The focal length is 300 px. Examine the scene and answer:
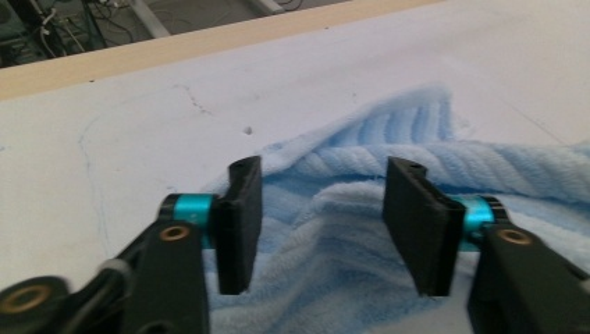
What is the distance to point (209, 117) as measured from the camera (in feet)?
0.644

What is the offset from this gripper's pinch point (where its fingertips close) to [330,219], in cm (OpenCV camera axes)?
(0.6, 1.5, 1.6)

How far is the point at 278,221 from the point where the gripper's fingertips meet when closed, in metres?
0.041

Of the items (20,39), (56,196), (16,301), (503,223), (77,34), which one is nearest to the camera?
(16,301)

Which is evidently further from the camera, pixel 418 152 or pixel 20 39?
pixel 20 39

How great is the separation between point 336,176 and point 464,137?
0.349 ft

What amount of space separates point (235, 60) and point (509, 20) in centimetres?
29.6

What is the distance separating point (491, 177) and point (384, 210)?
0.267ft

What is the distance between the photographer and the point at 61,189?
0.157m

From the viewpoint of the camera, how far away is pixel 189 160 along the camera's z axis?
17.4cm

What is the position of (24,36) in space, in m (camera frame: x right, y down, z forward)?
(-0.960, -0.462, 1.065)

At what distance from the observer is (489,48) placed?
0.914 feet

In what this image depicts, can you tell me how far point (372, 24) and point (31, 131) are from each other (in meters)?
0.282

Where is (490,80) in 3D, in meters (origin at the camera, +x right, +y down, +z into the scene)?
(0.160, -0.072, 0.246)

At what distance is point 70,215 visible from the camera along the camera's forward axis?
0.148 metres

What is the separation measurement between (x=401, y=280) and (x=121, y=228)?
130mm

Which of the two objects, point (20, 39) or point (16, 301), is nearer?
point (16, 301)

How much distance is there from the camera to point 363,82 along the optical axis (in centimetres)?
23.1

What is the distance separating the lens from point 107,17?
4.630ft

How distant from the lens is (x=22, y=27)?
3.466 feet

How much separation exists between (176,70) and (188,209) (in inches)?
7.08

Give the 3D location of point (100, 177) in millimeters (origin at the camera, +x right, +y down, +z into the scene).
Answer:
(-106, 6, 163)

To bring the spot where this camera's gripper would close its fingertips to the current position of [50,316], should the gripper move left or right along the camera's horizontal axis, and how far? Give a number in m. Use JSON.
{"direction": "left", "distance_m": 0.049}

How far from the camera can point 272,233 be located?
0.453ft

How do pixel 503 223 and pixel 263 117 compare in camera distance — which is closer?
pixel 503 223

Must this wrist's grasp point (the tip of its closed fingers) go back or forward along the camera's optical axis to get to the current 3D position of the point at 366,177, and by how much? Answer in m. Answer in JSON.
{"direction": "forward", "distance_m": 0.041}

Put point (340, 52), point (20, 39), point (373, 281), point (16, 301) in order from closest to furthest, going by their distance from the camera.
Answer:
point (16, 301) → point (373, 281) → point (340, 52) → point (20, 39)
